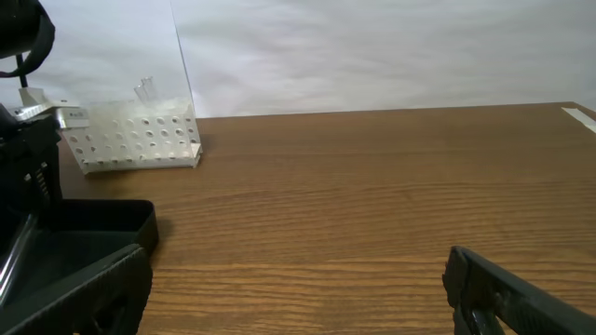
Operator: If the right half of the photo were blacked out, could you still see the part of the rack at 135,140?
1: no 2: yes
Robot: 2
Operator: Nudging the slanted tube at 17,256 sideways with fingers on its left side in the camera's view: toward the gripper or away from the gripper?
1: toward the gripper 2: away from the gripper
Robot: 1
